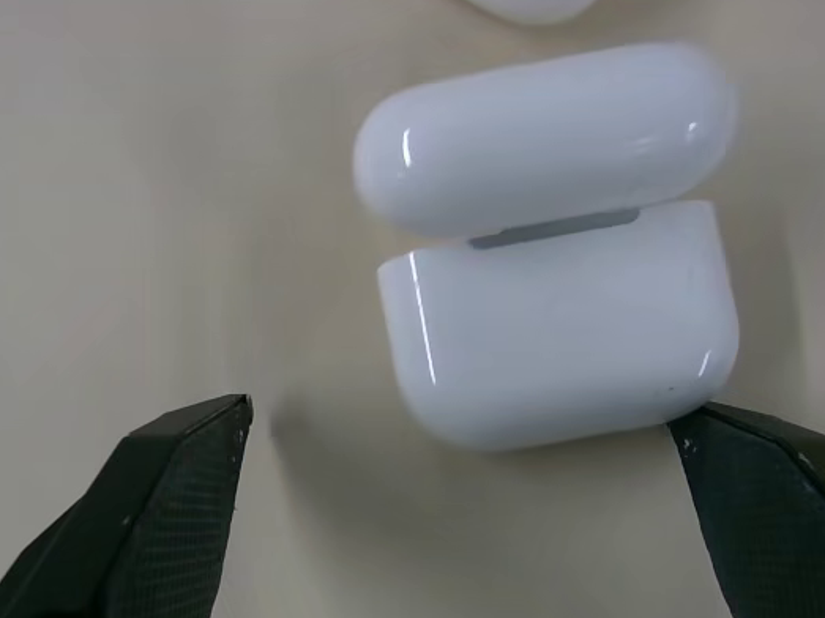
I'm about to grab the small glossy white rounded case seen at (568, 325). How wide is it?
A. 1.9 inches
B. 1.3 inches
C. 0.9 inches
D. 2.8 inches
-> A.
